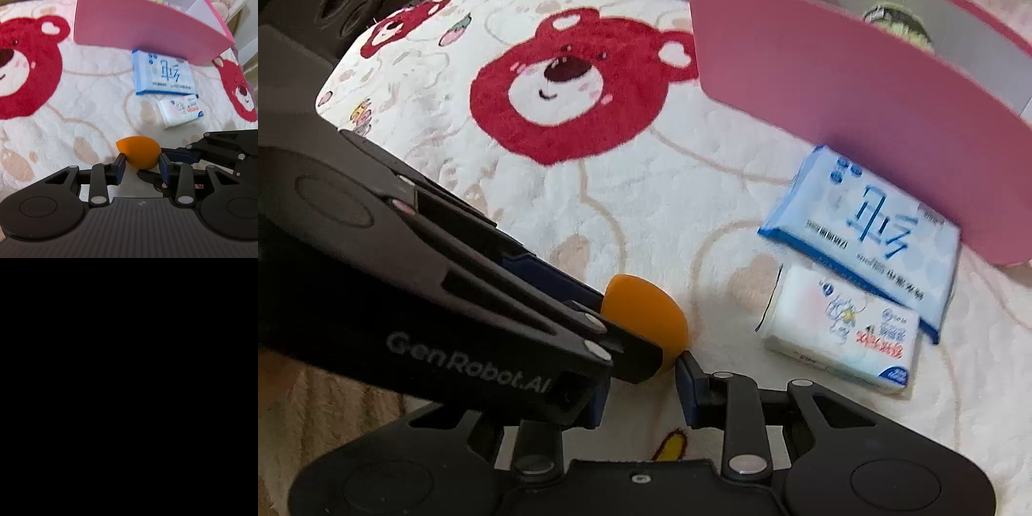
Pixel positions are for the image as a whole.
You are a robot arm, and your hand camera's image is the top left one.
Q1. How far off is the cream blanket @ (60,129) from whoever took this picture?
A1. 17 cm, roughly.

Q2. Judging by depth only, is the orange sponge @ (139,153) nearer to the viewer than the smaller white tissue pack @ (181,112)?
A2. Yes

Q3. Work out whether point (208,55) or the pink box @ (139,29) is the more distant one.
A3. Point (208,55) is the more distant one.

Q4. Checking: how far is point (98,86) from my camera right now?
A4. Close to 20 cm.

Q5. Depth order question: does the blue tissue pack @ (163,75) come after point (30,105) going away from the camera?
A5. Yes

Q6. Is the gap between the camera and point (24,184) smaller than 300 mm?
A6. Yes

